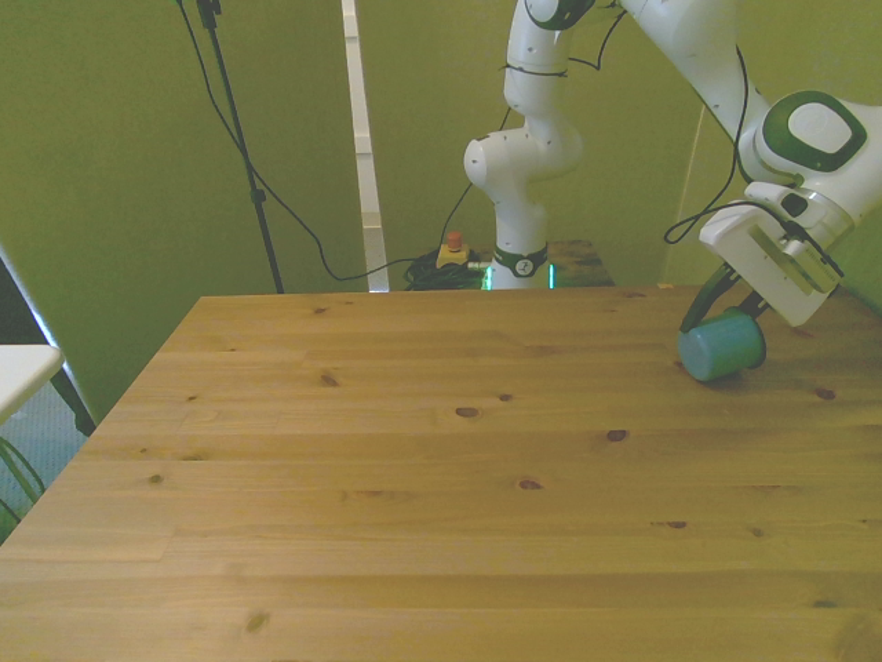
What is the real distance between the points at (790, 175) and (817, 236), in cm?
10.0
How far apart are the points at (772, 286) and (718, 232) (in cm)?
11.2
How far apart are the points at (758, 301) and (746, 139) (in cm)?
24.1
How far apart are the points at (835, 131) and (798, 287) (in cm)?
19.0
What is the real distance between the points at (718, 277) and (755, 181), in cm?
19.0
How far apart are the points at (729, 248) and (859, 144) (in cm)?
17.8
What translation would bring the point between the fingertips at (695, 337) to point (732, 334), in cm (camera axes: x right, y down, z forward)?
4.6, -0.4, -0.9
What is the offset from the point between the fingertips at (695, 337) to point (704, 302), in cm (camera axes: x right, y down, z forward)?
-0.2, -4.5, -3.1
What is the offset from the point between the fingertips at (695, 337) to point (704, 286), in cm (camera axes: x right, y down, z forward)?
0.3, -6.8, -2.1
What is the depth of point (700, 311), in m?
0.713
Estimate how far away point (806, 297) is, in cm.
71.2
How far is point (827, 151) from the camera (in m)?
0.638
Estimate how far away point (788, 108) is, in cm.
65.5
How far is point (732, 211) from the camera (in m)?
0.671
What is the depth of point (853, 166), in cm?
64.1
